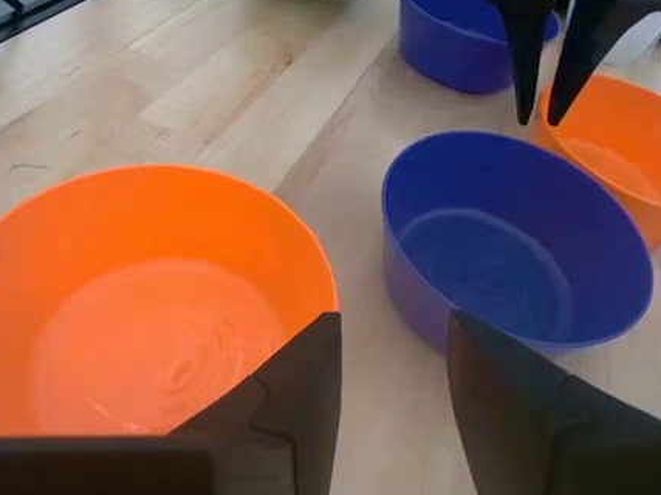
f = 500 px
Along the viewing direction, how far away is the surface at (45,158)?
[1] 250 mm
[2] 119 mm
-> [1] 250 mm
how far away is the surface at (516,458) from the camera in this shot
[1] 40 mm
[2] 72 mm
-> [2] 72 mm
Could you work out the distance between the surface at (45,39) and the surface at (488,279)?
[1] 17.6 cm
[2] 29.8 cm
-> [2] 29.8 cm
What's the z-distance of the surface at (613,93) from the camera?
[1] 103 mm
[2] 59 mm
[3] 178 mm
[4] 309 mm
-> [4] 309 mm
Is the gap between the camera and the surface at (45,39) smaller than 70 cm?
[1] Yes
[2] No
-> [1] Yes
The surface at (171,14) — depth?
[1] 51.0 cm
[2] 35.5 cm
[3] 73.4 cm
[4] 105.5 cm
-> [2] 35.5 cm
